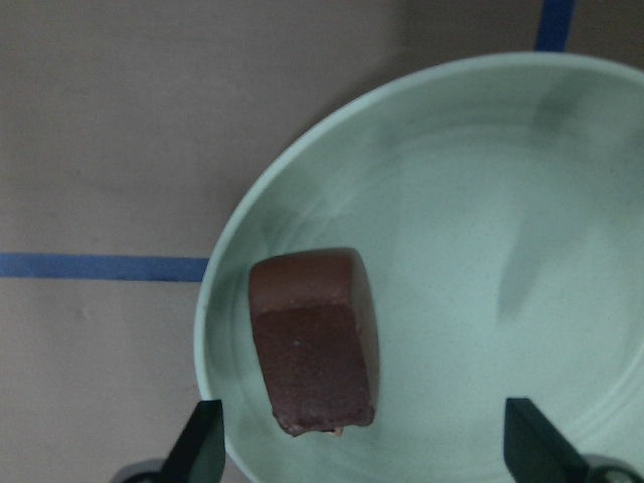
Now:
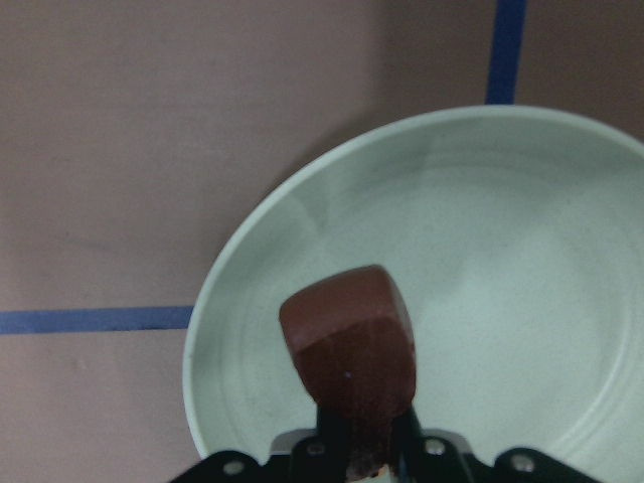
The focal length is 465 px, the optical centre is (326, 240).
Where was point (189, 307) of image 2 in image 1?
[204, 259]
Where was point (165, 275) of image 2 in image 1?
[179, 223]
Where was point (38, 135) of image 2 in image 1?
[52, 62]
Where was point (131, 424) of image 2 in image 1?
[135, 379]
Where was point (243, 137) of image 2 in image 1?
[271, 77]
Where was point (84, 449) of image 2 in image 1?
[84, 403]
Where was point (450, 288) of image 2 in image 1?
[478, 255]
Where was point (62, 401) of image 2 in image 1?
[64, 352]
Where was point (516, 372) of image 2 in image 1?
[538, 349]
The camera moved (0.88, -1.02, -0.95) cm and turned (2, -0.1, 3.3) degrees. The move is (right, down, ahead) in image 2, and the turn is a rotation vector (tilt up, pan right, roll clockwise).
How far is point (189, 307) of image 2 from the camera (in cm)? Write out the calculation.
Same point in image 1: (204, 259)
Lens distortion: small
With the camera's turn undone = (204, 259) rotated by (-2, 0.1, -3.3) degrees = (206, 282)
Parallax in y = 282 - 307 = -25 px
Pixels from centre = 282 - 240 = 42 px
Depth = (focal length * move down - pixels from centre * move ahead) / parallax = (465 * (-1.02) - 42 * (-0.95)) / (-25) = (-474.3 - (-39.9)) / (-25) = -434.4 / (-25) = 17.4 cm
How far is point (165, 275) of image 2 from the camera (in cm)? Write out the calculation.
Same point in image 1: (179, 223)
Lens distortion: small
With the camera's turn undone = (179, 223) rotated by (-2, 0.1, -3.3) degrees = (180, 248)
Parallax in y = 248 - 275 = -27 px
Pixels from centre = 248 - 240 = 8 px
Depth = (focal length * move down - pixels from centre * move ahead) / parallax = (465 * (-1.02) - 8 * (-0.95)) / (-27) = (-474.3 - (-7.6)) / (-27) = -466.7 / (-27) = 17.3 cm
